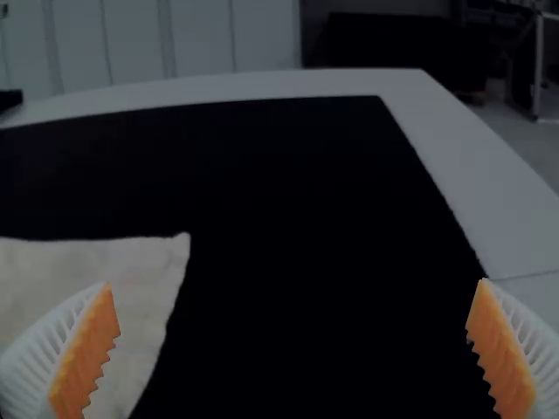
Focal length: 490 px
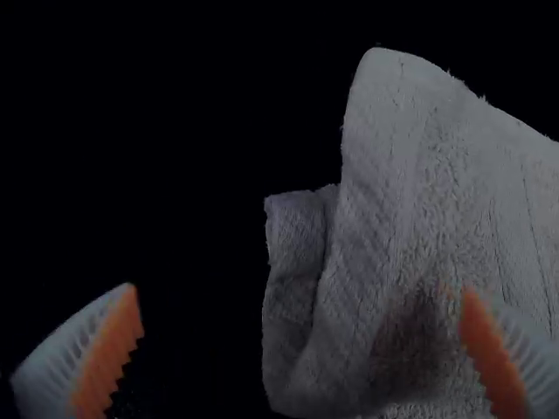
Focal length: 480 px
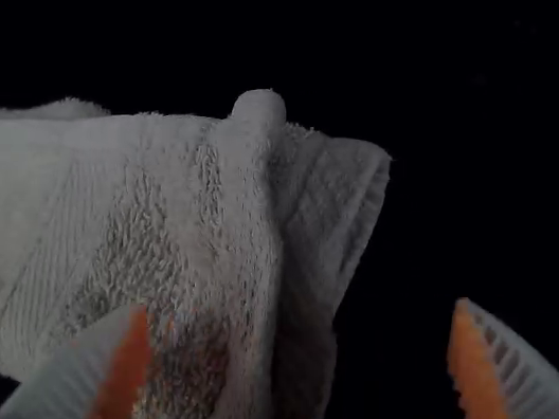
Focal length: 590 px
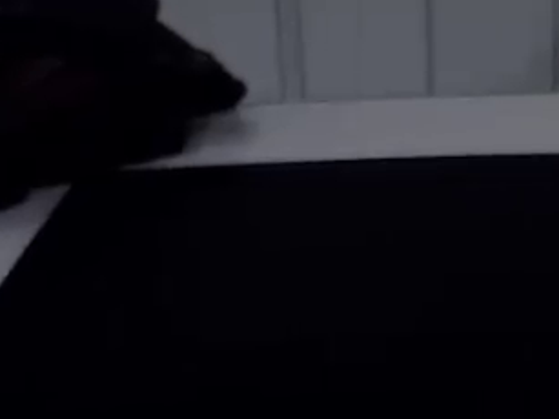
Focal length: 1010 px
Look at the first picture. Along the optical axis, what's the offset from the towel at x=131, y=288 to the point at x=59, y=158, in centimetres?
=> 27.3
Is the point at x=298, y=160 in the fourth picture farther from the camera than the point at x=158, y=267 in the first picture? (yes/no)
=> Yes
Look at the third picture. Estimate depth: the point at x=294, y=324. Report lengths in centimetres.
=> 12.7
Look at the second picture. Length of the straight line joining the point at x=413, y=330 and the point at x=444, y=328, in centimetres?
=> 1.1
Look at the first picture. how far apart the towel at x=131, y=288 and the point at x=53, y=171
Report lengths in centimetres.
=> 33.9
